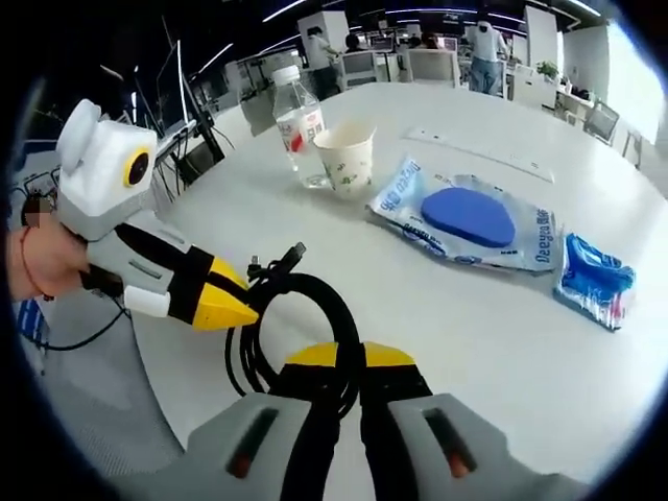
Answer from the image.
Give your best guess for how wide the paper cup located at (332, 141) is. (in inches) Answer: That'd be about 2.2 inches.
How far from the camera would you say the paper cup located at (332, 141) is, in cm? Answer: Estimated at 25.0 centimeters.
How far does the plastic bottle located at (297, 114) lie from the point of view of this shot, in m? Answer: Estimated at 0.221 meters.
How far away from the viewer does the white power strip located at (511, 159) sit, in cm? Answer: Around 27.8 centimeters.
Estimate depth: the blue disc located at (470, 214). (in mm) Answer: The camera is 203 millimeters from the blue disc located at (470, 214).
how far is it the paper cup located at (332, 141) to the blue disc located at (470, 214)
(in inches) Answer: I'd say 7.1 inches.
